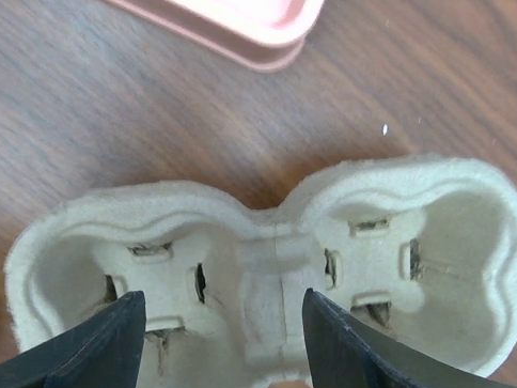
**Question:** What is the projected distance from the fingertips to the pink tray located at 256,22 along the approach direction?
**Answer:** 10.1 centimetres.

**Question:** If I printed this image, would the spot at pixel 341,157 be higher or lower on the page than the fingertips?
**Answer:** Higher.

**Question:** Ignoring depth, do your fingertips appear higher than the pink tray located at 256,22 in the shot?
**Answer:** No.

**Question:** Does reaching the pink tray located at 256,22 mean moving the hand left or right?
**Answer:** Right.

